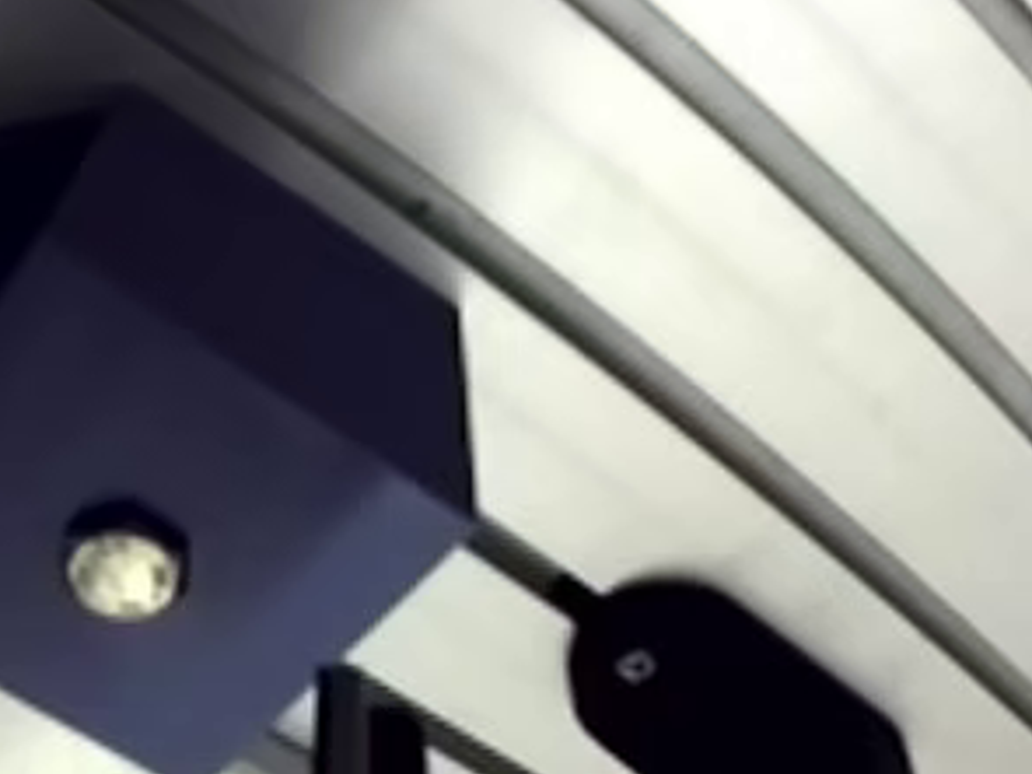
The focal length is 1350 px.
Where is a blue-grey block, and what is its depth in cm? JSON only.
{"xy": [201, 358], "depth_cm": 17.9}
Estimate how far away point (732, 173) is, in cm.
22.9
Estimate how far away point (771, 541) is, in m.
0.278
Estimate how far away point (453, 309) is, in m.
0.244
